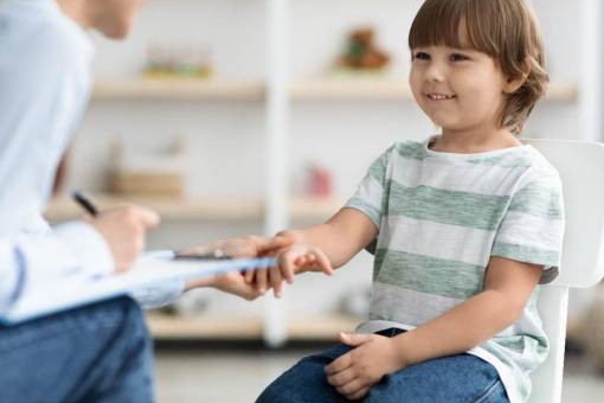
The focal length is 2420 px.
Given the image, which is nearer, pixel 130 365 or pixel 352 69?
pixel 130 365

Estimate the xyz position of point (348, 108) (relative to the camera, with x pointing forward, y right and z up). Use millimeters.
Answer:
(8102, 156, 311)

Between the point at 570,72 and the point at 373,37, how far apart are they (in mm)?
658

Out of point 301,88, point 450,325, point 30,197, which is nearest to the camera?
point 30,197

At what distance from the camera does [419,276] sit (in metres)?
3.03

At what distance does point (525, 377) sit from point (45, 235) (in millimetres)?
797

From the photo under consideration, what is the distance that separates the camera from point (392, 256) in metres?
3.11

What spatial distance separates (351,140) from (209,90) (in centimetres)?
63

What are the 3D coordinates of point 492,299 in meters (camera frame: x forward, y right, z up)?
(2.85, 0.22, -0.11)

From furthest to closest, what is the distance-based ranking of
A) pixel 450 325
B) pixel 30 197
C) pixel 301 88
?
1. pixel 301 88
2. pixel 450 325
3. pixel 30 197

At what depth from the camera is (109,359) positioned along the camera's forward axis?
2.43 m

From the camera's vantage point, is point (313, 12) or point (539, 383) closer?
point (539, 383)

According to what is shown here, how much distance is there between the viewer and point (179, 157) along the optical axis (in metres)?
7.91

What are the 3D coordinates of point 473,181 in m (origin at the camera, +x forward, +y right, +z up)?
(3.06, 0.22, 0.02)

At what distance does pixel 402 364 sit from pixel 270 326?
15.8ft

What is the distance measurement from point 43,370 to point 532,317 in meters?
0.87

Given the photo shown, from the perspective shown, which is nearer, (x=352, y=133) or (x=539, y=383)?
(x=539, y=383)

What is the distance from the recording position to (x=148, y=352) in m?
2.51

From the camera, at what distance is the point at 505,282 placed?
9.46 ft

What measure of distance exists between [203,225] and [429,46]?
5.20 m

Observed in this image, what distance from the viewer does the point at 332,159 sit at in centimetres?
815

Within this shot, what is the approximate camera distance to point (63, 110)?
7.63 feet

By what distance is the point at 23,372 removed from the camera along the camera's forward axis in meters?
2.34
